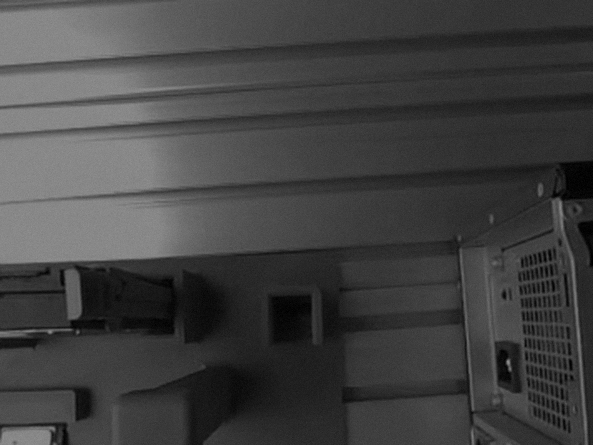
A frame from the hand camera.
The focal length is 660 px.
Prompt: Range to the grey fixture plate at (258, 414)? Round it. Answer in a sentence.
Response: The estimated depth of the grey fixture plate at (258, 414) from the camera is 36 cm.

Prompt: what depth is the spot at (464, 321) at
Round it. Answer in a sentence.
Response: Judging by eye, the spot at (464, 321) is 36 cm from the camera.

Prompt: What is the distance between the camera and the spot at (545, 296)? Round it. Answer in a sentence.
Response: Relative to the camera, the spot at (545, 296) sits at a depth of 27 cm.

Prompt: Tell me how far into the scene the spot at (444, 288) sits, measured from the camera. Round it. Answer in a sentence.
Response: The camera sees the spot at (444, 288) at a depth of 37 cm.

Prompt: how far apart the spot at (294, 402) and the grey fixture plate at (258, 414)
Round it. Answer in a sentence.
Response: In the real scene, the spot at (294, 402) and the grey fixture plate at (258, 414) are separated by 2 cm, point to point.

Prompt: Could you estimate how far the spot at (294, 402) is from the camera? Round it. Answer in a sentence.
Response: Seen from the camera, the spot at (294, 402) lies at a depth of 36 cm.

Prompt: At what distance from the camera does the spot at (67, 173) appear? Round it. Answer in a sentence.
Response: From where the picture was taken, the spot at (67, 173) is about 39 cm away.

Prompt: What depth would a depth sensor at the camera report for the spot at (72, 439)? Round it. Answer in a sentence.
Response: The spot at (72, 439) lies at roughly 36 cm from the camera.

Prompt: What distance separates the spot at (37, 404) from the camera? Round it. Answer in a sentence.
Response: From where the picture was taken, the spot at (37, 404) is about 36 cm away.

